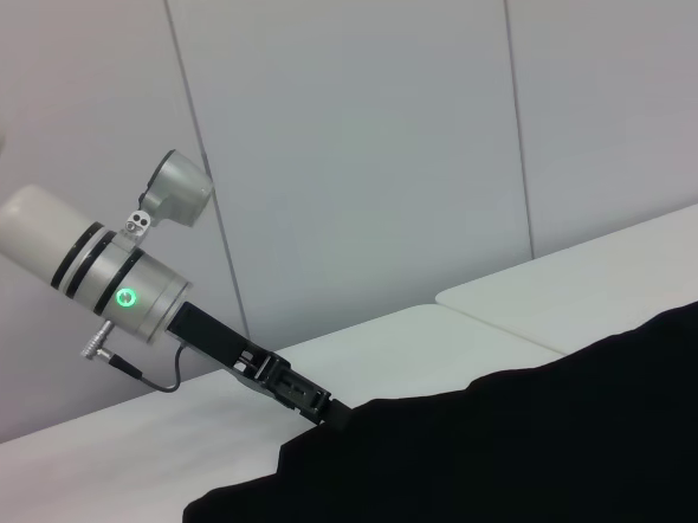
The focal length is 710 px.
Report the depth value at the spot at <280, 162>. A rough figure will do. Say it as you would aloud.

Eight hundred twenty-six millimetres.

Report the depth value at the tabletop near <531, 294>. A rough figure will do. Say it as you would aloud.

Eight hundred twenty-nine millimetres.

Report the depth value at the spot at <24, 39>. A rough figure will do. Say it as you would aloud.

Seven hundred four millimetres.

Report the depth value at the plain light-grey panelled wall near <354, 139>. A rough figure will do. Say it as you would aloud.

Eight hundred fifty-one millimetres.

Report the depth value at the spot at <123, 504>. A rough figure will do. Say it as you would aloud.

Five hundred forty-eight millimetres.

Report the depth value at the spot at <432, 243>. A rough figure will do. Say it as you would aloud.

Nine hundred twenty-two millimetres.

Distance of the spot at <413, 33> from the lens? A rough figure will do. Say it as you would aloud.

Eight hundred forty-six millimetres.

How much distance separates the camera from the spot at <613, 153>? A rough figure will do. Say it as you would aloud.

Nine hundred ninety-nine millimetres.

